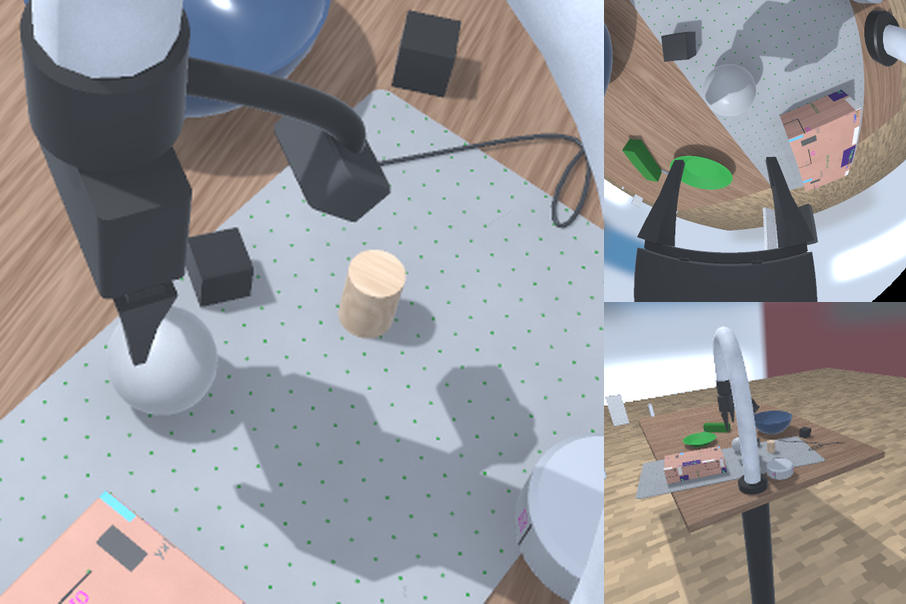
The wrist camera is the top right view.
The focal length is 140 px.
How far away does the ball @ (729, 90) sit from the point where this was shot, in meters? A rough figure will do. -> 0.11 m
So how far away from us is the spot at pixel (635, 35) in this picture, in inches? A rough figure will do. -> 3 in
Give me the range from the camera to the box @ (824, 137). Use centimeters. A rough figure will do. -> 17 cm
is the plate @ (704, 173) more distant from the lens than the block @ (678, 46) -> Yes
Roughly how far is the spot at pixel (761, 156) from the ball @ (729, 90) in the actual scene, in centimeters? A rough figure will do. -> 18 cm
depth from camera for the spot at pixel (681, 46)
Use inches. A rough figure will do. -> 3 in
